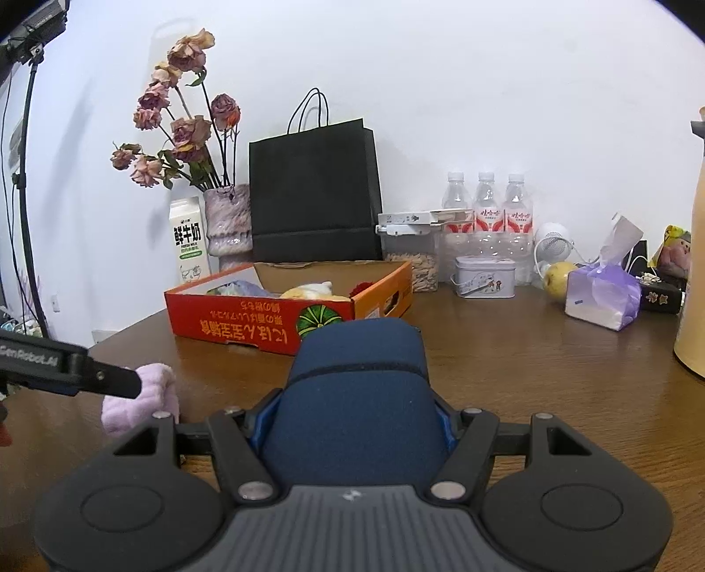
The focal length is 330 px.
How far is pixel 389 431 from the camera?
0.093 meters

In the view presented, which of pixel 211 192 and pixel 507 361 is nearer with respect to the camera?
pixel 507 361

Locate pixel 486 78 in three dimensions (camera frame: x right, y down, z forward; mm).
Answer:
(274, -495, 501)

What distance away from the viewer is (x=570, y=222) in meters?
0.557

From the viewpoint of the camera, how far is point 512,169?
0.558 m

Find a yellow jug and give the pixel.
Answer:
(696, 273)

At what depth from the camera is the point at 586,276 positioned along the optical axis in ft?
1.224

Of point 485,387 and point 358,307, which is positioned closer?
point 485,387

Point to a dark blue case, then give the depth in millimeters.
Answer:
(357, 396), 107 millimeters

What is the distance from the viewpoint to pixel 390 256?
589 millimetres

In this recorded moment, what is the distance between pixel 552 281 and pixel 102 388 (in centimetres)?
56.9

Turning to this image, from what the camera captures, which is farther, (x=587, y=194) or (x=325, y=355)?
(x=587, y=194)

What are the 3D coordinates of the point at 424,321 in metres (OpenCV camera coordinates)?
(0.097, 0.006, 0.443)

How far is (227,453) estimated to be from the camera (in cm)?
6.8

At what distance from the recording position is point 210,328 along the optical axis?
0.417 meters

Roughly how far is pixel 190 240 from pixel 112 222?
551 mm

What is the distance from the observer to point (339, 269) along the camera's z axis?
1.831 feet

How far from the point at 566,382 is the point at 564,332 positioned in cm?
12.9

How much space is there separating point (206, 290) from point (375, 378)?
0.486 m
